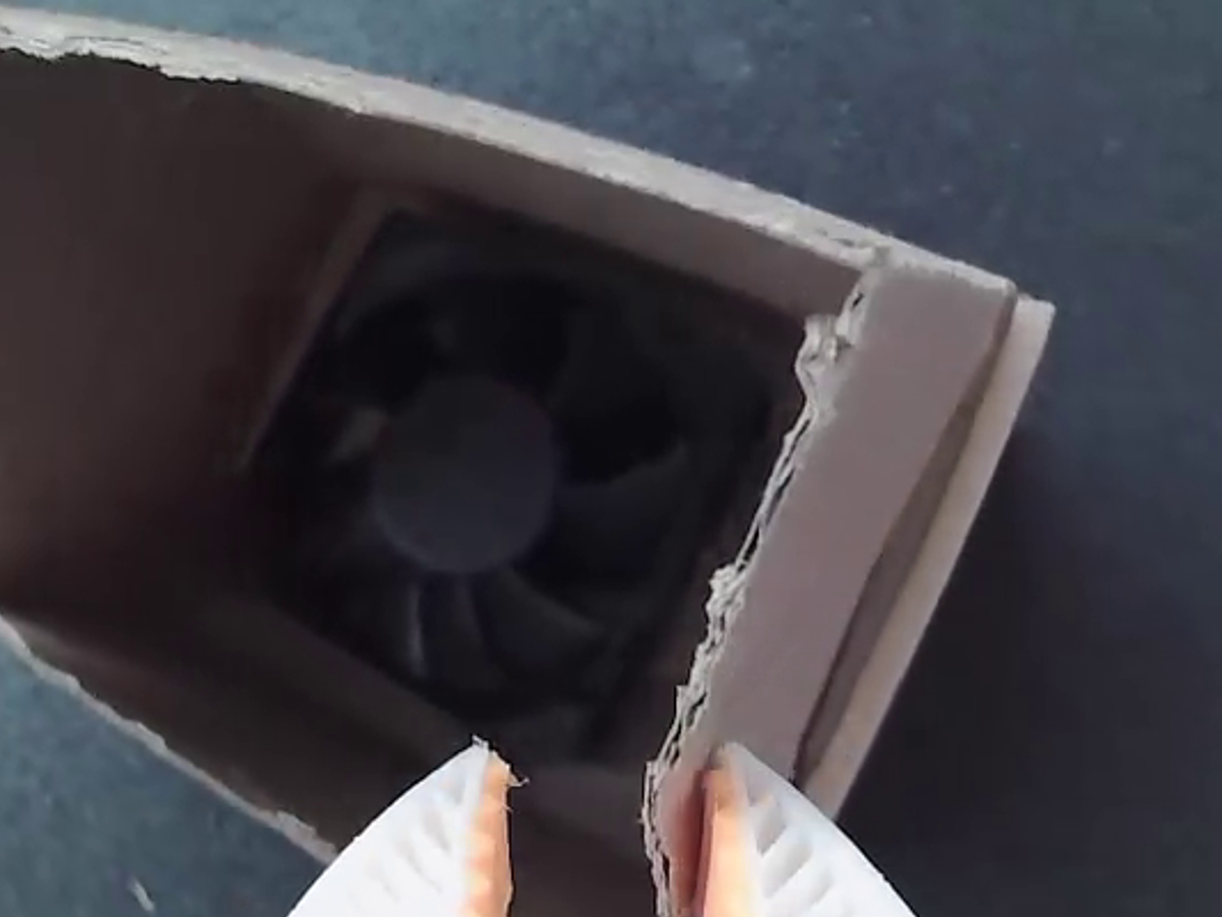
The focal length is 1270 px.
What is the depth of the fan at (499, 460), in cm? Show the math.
Actual span ≈ 9.0 cm
Edge pixels: (371, 657), (604, 300)
Span in the image = sqrt((604 - 371)^2 + (657 - 300)^2) = 426 px
Distance from the camera = focal length * actual span / span in the image = 1270 * 9.0 / 426 = 26.8 cm
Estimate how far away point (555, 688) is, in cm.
25.9
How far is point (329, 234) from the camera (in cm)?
28.0
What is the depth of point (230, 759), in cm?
21.3
